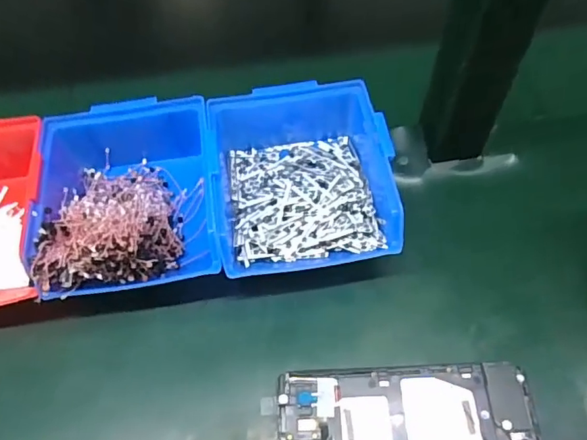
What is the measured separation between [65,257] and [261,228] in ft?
0.436

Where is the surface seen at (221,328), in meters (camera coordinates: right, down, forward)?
(-0.050, 0.076, 0.347)

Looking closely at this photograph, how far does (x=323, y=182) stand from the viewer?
0.386 metres

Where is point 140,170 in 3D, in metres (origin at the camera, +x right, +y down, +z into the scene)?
(-0.126, -0.041, 0.405)

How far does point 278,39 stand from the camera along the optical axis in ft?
3.688

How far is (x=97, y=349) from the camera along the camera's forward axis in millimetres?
344

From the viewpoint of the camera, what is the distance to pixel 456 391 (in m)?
0.301

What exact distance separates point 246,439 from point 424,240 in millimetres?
189

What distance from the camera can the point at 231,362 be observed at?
33.9cm

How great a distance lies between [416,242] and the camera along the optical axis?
0.374 meters

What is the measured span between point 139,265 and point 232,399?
4.25 inches

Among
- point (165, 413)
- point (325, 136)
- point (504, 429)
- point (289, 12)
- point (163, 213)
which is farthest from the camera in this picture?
point (289, 12)

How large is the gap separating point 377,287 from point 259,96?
0.543 feet

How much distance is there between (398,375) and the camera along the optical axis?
0.303 m

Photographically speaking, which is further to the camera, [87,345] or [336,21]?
[336,21]

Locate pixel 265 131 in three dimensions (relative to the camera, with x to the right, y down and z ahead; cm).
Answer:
(-2.4, -7.6, 42.1)

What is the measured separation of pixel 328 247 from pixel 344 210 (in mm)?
31

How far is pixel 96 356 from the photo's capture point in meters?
0.342

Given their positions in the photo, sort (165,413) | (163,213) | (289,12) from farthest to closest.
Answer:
(289,12), (163,213), (165,413)

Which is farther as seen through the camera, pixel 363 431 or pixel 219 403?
pixel 219 403

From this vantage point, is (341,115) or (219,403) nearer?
(219,403)

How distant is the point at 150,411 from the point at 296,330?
0.110m

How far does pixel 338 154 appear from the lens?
16.12 inches
